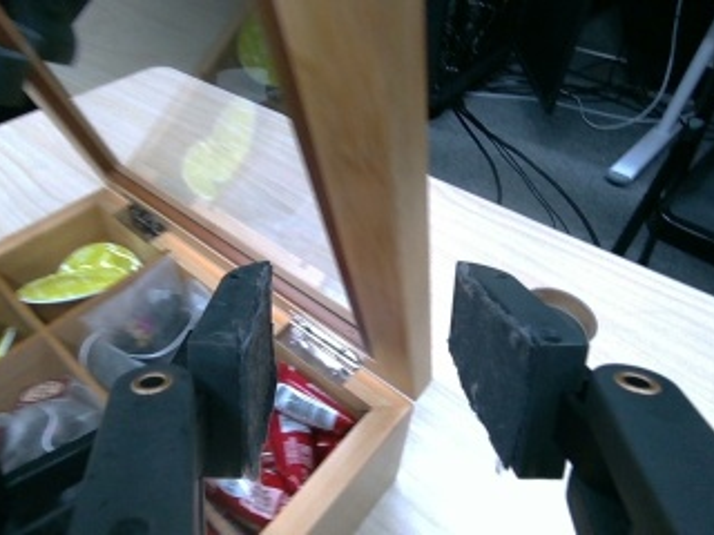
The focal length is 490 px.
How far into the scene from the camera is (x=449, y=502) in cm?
24.0

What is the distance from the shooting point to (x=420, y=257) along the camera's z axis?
13.9 centimetres

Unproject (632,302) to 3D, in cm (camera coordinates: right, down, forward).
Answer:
(18.5, 2.3, 34.1)

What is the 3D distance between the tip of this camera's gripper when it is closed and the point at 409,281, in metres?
0.031

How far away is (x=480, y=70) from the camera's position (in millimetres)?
1878

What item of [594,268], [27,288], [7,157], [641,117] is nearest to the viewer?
[27,288]

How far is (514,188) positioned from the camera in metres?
1.518

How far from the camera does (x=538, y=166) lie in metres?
1.603

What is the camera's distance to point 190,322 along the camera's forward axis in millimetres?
234

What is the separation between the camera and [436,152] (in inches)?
64.82

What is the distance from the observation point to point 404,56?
86mm

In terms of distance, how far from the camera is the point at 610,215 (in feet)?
4.705

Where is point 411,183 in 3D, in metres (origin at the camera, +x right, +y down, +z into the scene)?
(0.012, -0.019, 0.108)

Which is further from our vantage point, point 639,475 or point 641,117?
point 641,117

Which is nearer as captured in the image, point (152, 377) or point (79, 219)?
point (152, 377)

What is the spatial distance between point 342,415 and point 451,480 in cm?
9.0

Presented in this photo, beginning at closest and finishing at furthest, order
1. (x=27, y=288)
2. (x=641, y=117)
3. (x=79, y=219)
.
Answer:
(x=27, y=288) < (x=79, y=219) < (x=641, y=117)

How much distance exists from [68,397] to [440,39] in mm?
1676

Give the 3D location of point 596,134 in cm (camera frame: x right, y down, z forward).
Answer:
(83.2, -46.4, 175.1)

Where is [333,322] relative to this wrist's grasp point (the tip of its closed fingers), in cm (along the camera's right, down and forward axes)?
(-1.1, 1.5, 9.7)

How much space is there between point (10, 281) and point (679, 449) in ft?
0.987

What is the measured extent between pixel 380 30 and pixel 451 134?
173.0 centimetres

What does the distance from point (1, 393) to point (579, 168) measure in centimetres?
168.7

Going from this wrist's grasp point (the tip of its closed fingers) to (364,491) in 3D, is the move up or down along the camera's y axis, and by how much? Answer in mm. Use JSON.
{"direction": "down", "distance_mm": 84}

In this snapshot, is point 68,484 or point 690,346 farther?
point 690,346

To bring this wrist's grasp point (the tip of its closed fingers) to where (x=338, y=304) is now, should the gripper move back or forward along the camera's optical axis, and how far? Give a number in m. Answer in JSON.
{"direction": "forward", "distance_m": 0.101}

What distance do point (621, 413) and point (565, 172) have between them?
5.478ft
